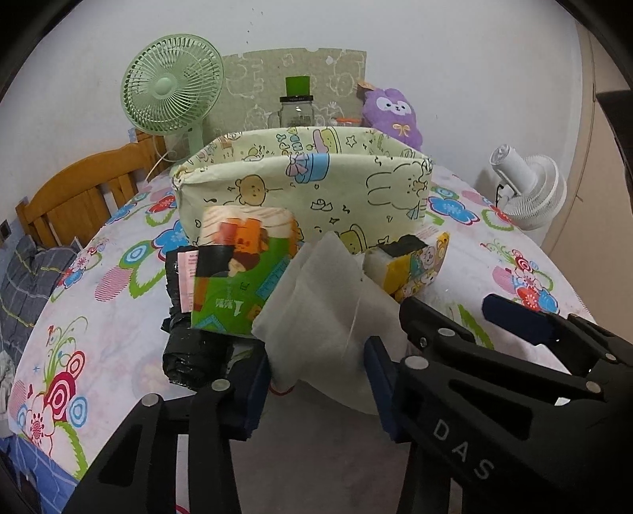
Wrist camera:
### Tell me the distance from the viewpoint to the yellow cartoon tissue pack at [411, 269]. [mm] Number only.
150

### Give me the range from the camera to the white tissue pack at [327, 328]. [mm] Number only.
103

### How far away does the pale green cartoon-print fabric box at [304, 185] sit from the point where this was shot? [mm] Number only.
163

